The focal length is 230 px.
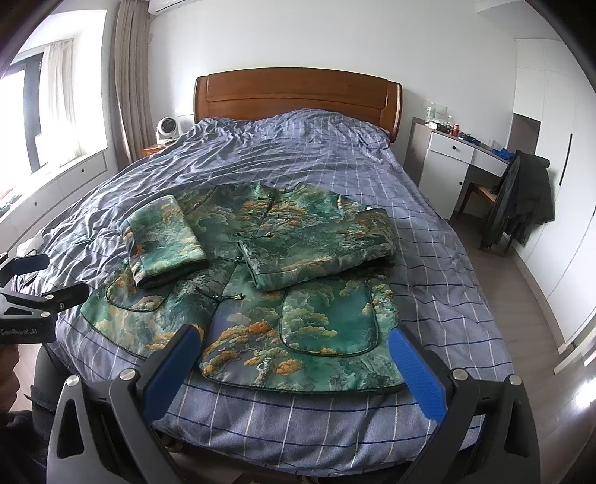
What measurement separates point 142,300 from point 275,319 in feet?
0.730

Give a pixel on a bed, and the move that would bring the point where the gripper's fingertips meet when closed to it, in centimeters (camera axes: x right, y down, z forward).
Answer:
(335, 179), offset (15.9, -33.7, 71.0)

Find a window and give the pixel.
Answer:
(32, 115)

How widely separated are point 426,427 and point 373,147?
145.7 cm

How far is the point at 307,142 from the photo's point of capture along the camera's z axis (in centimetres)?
133.5

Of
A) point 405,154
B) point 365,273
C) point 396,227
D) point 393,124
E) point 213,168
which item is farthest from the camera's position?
point 405,154

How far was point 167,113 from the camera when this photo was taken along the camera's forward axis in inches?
71.28

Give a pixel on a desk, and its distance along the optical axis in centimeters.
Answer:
[458, 153], 130.1 centimeters

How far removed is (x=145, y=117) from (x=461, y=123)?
3.228m

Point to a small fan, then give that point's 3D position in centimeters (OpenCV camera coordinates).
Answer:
[168,129], at (-125.2, -126.9, 175.4)

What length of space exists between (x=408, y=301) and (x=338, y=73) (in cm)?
188.8

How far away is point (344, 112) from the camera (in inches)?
62.04

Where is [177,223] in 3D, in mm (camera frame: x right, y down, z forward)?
(-267, -77, 469)

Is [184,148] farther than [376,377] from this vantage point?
Yes

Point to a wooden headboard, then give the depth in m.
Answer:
[298, 97], 1.549 m

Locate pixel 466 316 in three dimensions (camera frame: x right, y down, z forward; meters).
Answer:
(0.330, 0.114, 0.336)

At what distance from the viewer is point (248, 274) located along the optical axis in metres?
0.372

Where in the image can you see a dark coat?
(525, 197)

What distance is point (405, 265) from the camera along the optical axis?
0.460m

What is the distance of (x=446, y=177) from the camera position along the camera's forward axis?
4.801ft

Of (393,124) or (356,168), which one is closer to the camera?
(356,168)

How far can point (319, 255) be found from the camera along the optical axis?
38.9 centimetres

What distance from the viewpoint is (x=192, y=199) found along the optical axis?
23.65 inches
